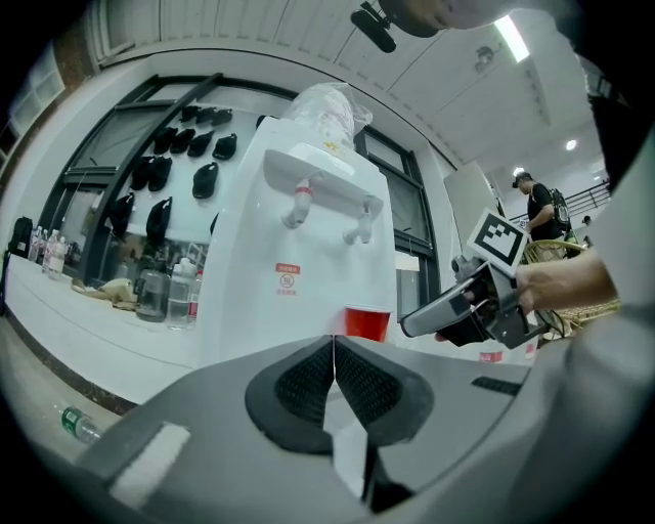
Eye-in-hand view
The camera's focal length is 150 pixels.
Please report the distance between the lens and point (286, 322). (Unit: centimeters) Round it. 19 cm
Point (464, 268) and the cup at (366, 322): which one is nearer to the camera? point (464, 268)
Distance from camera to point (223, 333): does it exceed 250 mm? no
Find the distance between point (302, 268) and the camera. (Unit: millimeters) 217 mm
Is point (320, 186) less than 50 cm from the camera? yes
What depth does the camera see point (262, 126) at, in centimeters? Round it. 20 cm
